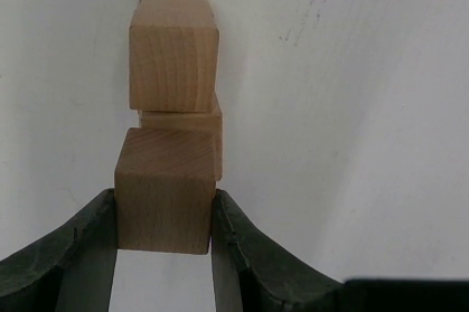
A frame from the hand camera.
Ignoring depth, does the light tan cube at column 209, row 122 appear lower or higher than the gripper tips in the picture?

higher

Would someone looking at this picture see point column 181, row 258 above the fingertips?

no

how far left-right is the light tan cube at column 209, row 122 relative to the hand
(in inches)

0.6 inches right

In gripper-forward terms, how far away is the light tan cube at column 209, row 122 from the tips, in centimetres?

2.7 centimetres

